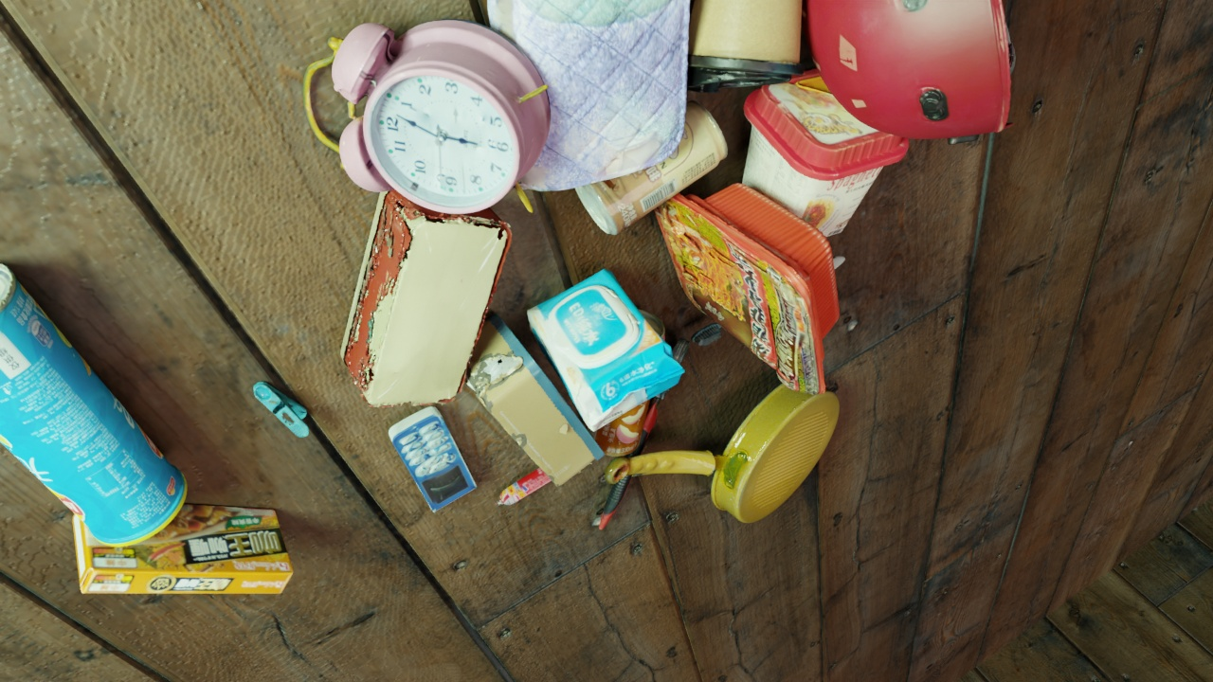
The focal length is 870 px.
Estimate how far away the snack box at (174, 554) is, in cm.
68.7
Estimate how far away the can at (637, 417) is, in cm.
84.8
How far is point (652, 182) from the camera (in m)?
0.670
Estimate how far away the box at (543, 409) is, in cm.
78.1
